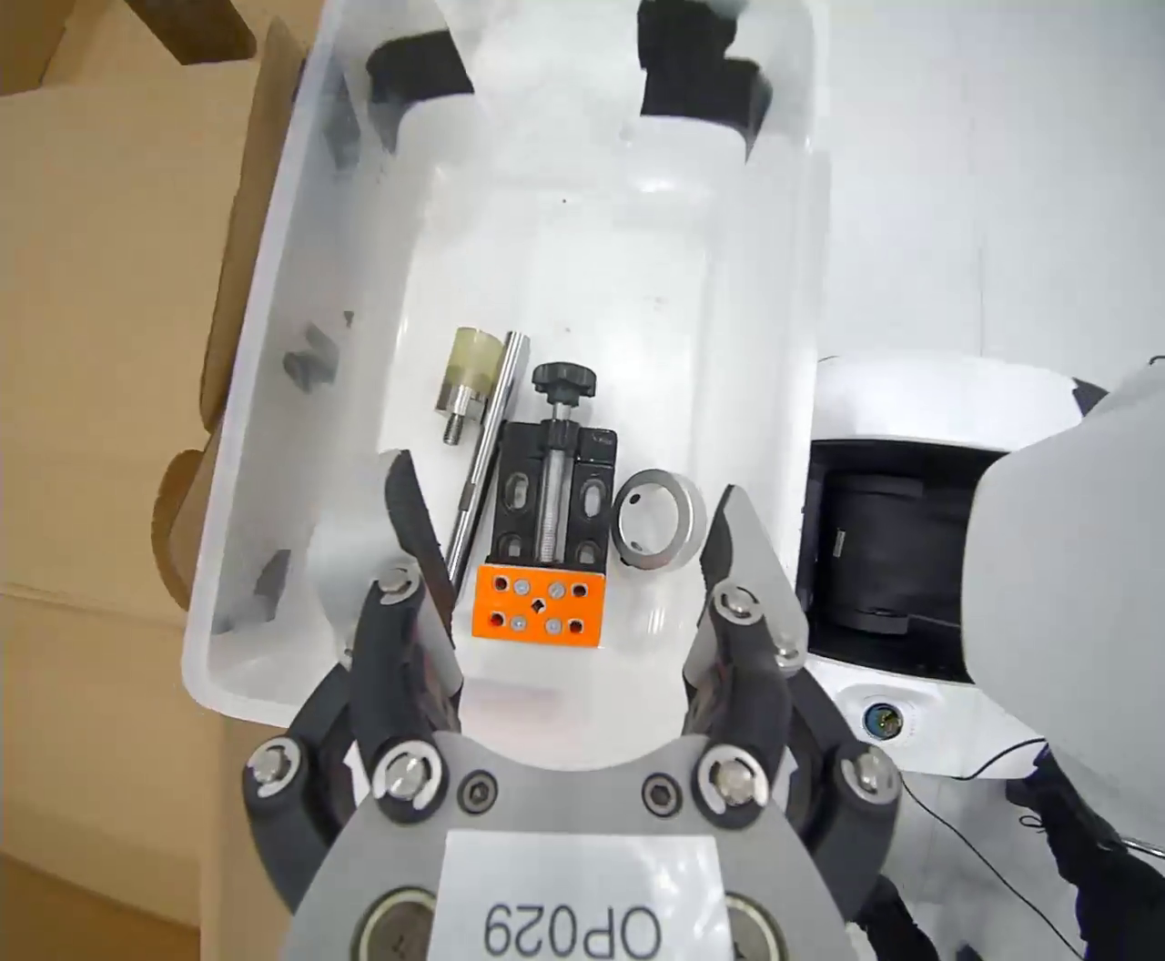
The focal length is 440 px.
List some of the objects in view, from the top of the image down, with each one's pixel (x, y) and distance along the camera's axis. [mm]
white plastic bin: [664, 258], 246 mm
metal rod: [498, 409], 234 mm
silver metal ring: [686, 541], 210 mm
black orange clamp vise: [541, 579], 197 mm
silver metal ring: [291, 752], 71 mm
silver metal ring: [428, 753], 62 mm
silver metal ring: [720, 753], 61 mm

